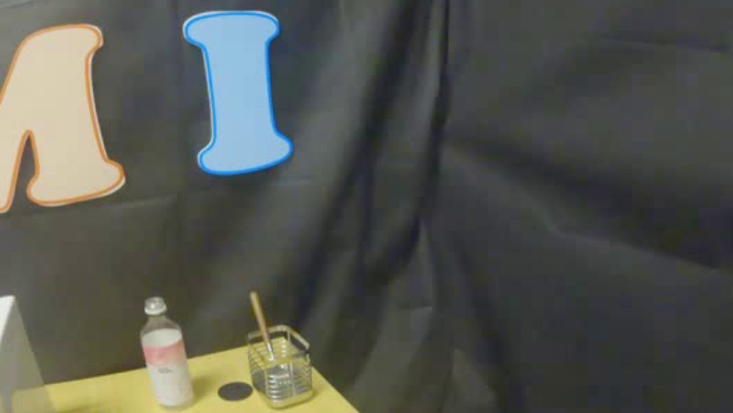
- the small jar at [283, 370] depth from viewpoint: 59 centimeters
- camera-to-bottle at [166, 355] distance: 55 centimeters
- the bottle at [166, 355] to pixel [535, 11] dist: 90 centimeters
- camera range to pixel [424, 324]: 93 centimeters
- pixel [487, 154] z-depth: 81 centimeters
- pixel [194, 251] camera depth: 69 centimeters
